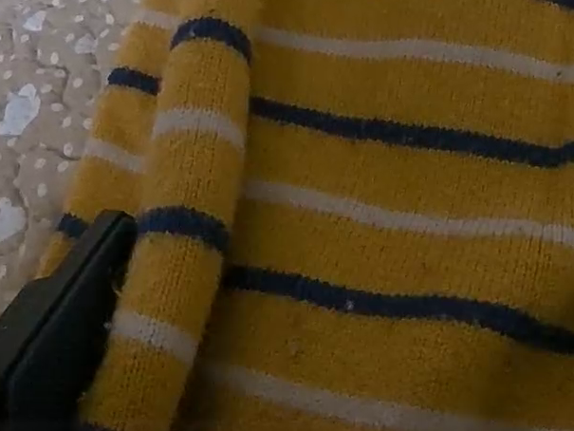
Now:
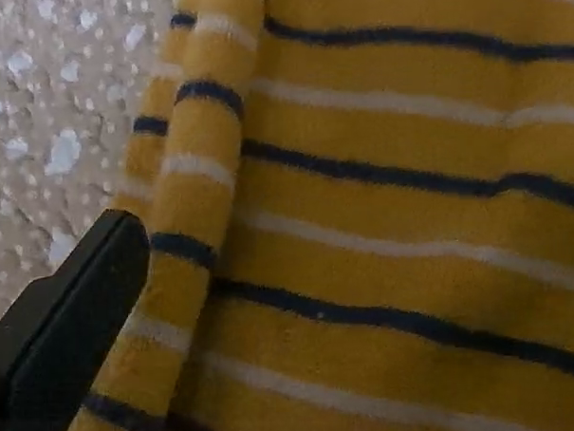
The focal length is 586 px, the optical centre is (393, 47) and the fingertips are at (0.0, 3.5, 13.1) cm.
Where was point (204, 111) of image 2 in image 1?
[208, 55]
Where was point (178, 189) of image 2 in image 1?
[178, 151]
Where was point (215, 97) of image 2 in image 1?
[220, 38]
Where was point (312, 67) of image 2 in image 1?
[327, 13]
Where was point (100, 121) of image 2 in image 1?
[65, 75]
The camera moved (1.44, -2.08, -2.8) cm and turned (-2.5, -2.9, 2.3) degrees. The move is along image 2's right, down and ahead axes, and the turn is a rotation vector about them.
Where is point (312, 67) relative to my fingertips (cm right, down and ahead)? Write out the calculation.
Same point in image 1: (327, 13)
Lens distortion: small
Corrected for the turn = (327, 13) rotated by (2.5, 2.9, -2.3) degrees = (355, -10)
Parallax in y = -10 - 67 = -77 px
Pixels from centre = -10 - 47 = -57 px
Depth = (focal length · move down - pixels from centre · move ahead) / parallax = (586 · (-2.08) - (-57) · (-2.8)) / (-77) = (-1218.88 - 159.6) / (-77) = -1378.48 / (-77) = 17.9 cm
Right of the camera = (x - centre x) · depth / focal length = (312 - 393) · 17.9 / 586 = -2.5 cm
Down from the camera = (y - centre y) · depth / focal length = (67 - 47) · 17.9 / 586 = 0.6 cm
From the fingertips = (right, down, depth) - fingertips = (-2.5, 0.6, 17.9) - (0.0, 3.5, 13.1) = (-2.5, -2.9, 4.8) cm
Would the fingertips close on that exact spot? no
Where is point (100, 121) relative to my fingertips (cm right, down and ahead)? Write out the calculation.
Same point in image 1: (65, 75)
Lens distortion: large, but it mostly cancels out here
Corrected for the turn = (65, 75) rotated by (2.5, 2.9, -2.3) degrees = (104, 61)
Parallax in y = 61 - 121 = -60 px
Pixels from centre = 61 - 47 = 14 px
Depth = (focal length · move down - pixels from centre · move ahead) / parallax = (586 · (-2.08) - 14 · (-2.8)) / (-60) = (-1218.88 - (-39.2)) / (-60) = -1179.68 / (-60) = 19.7 cm
Right of the camera ≈ -10.9 cm
Down from the camera ≈ 2.7 cm
From the fingertips = (right, down, depth) - fingertips = (-10.9, 2.7, 19.7) - (0.0, 3.5, 13.1) = (-10.9, -0.8, 6.6) cm
Would the fingertips close on that exact spot? no
